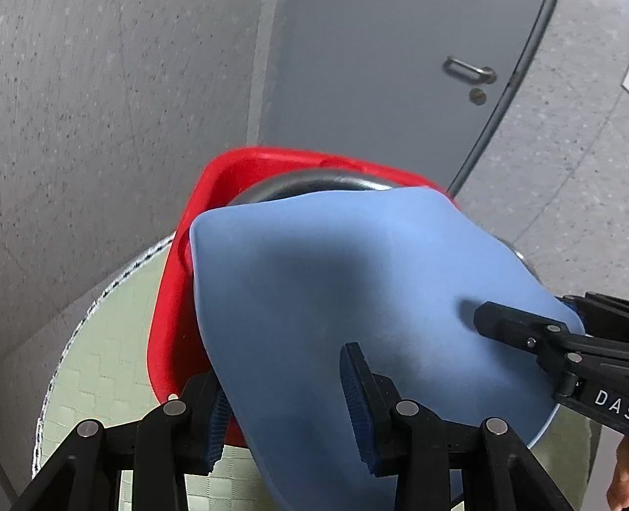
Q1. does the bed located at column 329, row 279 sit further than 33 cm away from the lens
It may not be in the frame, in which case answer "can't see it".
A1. can't see it

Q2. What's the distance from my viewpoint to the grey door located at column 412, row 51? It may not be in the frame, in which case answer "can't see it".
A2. About 77.9 cm.

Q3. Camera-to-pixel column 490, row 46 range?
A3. About 59.3 cm.

